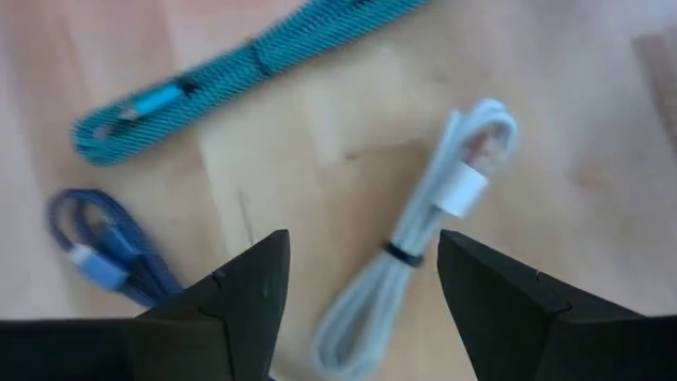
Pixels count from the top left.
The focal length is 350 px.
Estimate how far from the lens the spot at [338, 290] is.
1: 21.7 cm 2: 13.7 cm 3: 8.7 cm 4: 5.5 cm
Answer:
2
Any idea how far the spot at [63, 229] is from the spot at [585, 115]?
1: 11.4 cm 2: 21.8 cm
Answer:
2
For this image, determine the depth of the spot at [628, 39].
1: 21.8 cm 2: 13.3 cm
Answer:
2
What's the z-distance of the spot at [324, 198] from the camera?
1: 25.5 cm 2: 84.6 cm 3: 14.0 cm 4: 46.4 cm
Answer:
3
